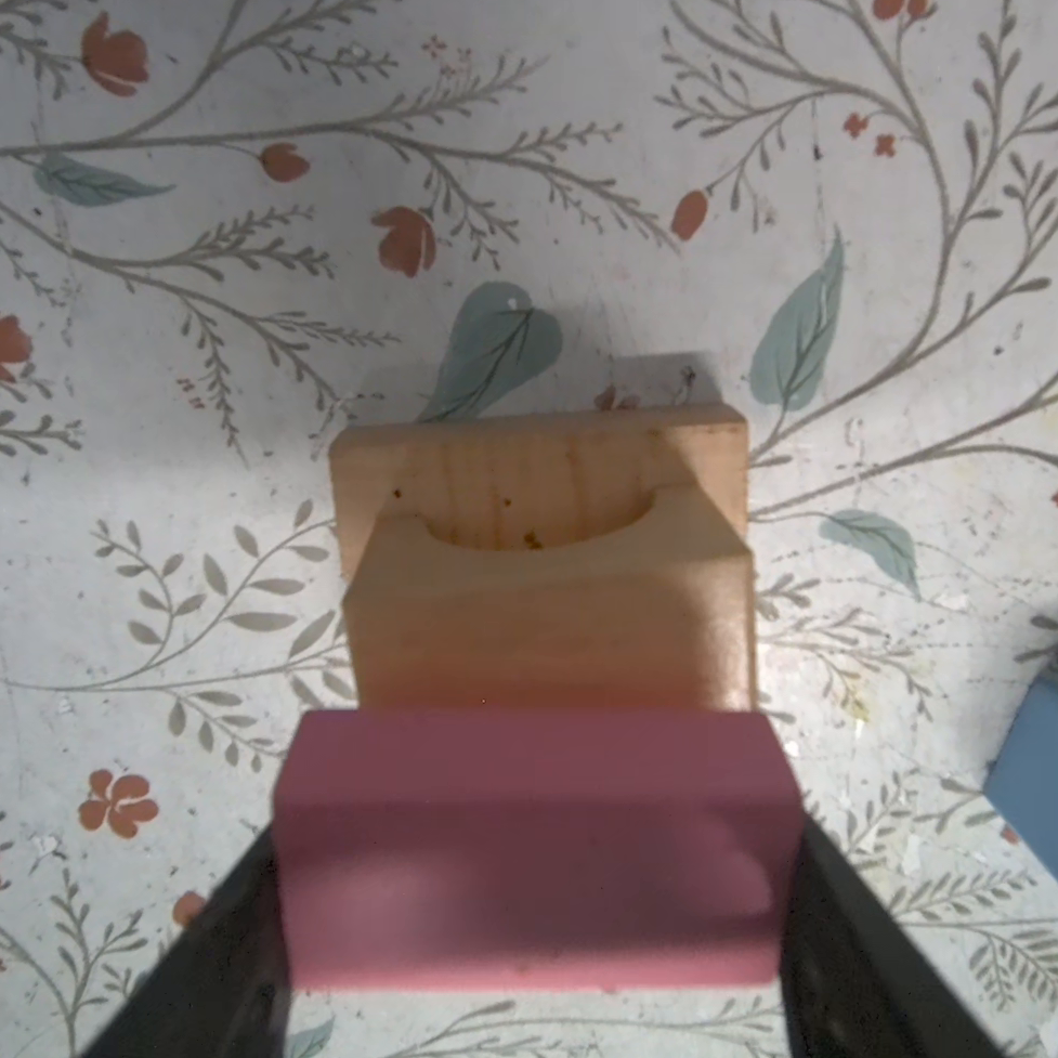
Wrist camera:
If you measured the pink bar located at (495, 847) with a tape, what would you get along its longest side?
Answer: approx. 6 cm
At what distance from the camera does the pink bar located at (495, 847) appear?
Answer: approx. 8 cm
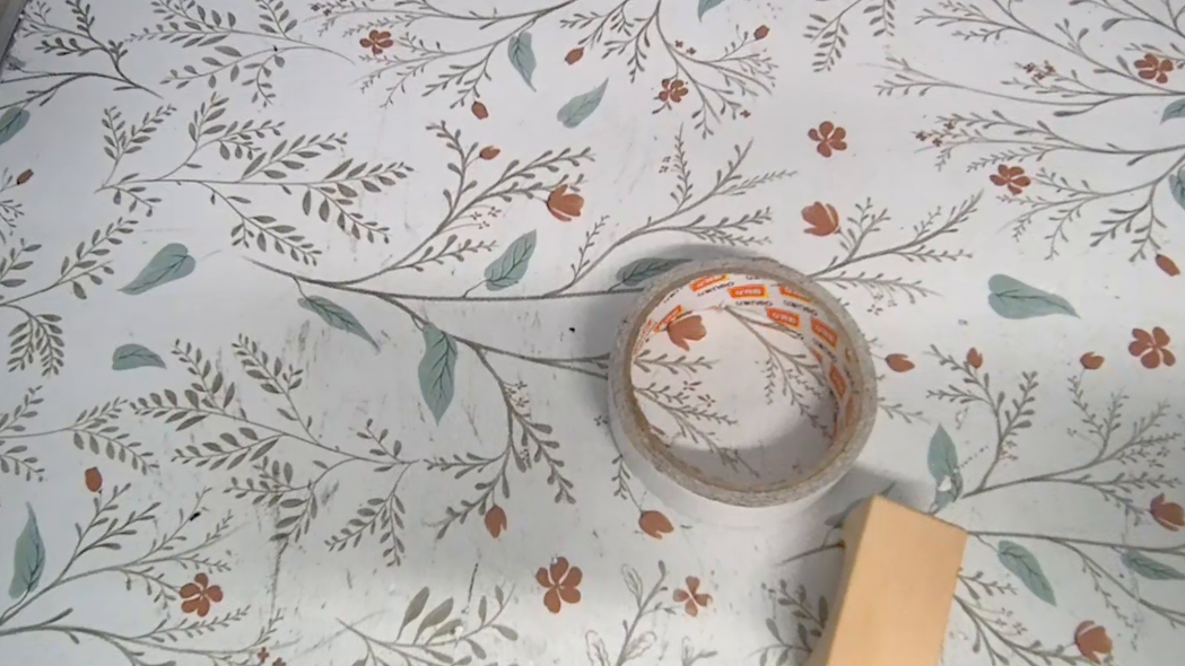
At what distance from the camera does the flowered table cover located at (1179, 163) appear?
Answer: approx. 31 cm
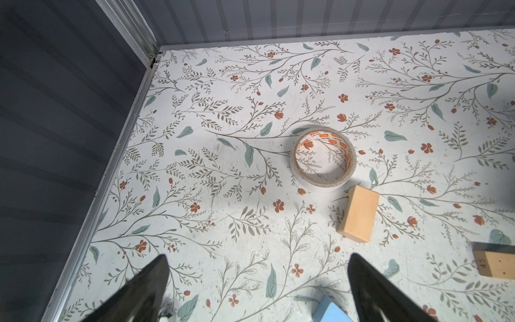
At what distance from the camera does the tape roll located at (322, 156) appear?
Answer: approx. 29 cm
